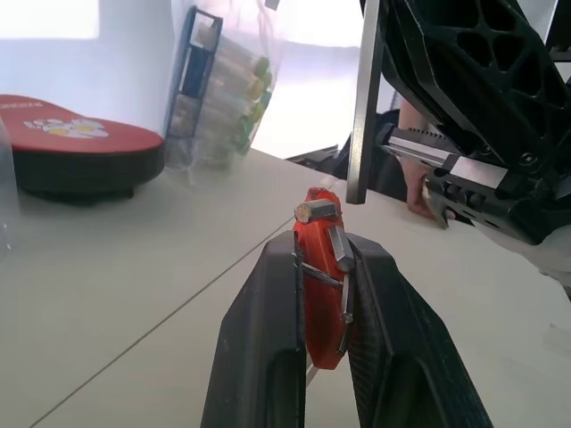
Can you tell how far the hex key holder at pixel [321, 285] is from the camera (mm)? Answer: ~80 millimeters
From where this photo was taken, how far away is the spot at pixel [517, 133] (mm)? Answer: ~88 millimeters
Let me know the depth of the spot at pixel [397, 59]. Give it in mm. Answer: ~87 millimeters
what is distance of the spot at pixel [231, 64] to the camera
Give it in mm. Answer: ~536 millimeters
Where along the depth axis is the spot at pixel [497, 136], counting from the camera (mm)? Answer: ~90 millimeters
